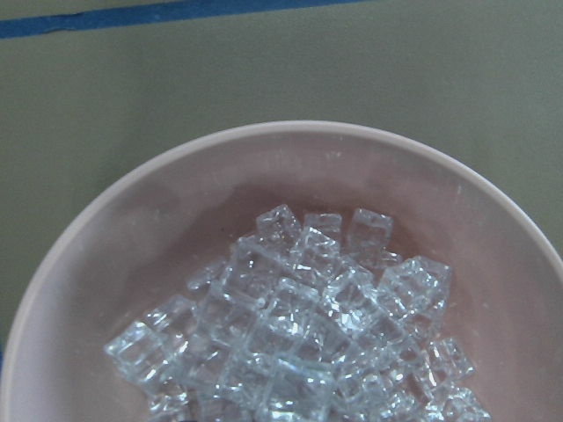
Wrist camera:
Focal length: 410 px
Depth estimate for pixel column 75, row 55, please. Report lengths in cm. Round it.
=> 22 cm
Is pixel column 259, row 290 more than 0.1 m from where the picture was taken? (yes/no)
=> Yes
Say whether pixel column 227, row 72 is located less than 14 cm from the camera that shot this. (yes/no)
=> No
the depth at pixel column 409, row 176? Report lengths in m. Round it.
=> 0.15 m
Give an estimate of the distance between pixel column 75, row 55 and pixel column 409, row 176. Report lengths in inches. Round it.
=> 8 in
